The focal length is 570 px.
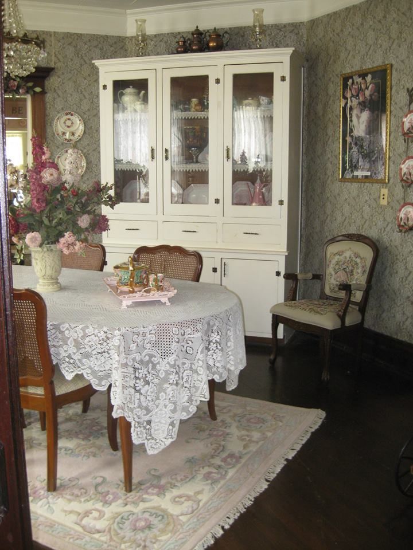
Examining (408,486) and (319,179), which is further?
(319,179)

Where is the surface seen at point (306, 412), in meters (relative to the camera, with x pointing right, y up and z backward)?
(0.55, -0.76, -3.19)

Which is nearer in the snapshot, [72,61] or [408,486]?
[408,486]

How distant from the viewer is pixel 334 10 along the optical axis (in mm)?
4195

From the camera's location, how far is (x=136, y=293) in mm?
2594

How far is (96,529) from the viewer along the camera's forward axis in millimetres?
2150

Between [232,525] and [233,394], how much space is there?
4.32ft

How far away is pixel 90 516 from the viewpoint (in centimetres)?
223

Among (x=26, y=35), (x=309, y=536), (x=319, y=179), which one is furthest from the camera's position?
(x=319, y=179)

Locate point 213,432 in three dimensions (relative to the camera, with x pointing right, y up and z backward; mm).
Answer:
(34, -807, -2945)

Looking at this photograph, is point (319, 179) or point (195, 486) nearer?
point (195, 486)

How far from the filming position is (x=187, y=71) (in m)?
4.35

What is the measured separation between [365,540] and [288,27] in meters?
3.78

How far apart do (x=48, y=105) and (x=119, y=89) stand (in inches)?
29.6

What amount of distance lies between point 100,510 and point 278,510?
0.70 metres

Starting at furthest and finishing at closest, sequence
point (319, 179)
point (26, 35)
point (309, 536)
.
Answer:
point (319, 179) > point (26, 35) > point (309, 536)

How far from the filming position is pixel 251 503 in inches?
91.0

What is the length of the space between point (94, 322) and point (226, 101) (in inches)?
101

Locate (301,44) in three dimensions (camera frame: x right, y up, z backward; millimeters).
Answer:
(746, 1814, -4512)

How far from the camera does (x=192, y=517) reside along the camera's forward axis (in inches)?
87.6

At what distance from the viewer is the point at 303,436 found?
2.89m

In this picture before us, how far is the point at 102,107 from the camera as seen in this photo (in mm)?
4594

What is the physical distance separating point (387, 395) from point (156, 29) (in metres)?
3.44
